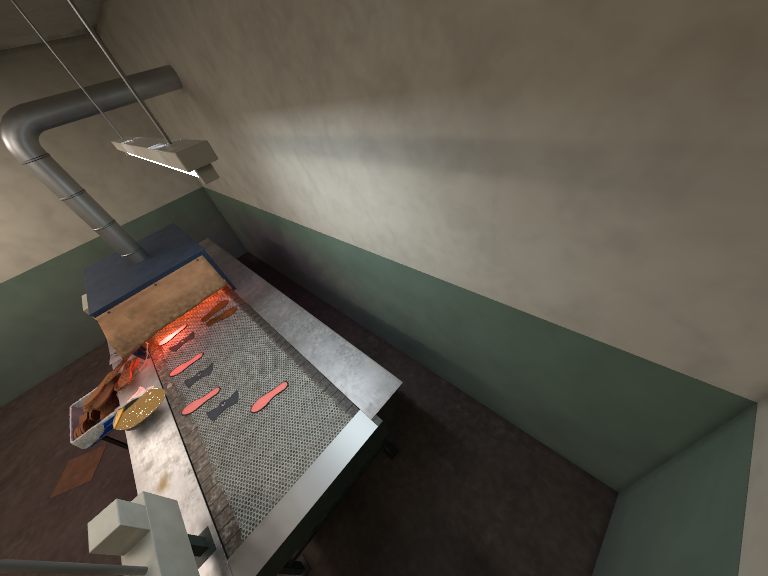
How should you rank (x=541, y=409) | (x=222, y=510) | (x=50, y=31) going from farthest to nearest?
(x=50, y=31)
(x=541, y=409)
(x=222, y=510)

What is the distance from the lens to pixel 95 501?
85.94 inches

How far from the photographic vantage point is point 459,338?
1.67m

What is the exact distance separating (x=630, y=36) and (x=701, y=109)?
0.636 feet

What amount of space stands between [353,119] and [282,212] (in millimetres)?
1457

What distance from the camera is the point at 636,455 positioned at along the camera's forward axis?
49.14 inches

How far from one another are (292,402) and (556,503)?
63.13 inches

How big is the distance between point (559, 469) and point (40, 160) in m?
3.80

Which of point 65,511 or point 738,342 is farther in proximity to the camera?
point 65,511

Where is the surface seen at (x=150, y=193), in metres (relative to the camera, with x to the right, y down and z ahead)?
(-2.998, -1.213, 3.539)

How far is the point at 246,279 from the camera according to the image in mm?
2601

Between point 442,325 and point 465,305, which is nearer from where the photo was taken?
point 465,305

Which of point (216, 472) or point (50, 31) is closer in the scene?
point (216, 472)

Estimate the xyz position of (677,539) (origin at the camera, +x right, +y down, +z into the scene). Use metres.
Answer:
(0.885, 0.758, 0.831)

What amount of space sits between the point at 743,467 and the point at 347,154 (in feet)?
5.47

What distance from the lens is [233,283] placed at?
8.539 ft

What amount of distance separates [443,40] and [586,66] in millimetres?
368

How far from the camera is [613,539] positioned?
1.30m

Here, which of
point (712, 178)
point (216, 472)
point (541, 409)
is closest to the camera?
point (712, 178)

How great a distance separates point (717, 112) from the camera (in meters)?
0.51

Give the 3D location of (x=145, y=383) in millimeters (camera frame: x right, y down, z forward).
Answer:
(-1665, 667, 1924)

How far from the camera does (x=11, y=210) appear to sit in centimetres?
282.6

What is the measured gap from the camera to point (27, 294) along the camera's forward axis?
3.10 m
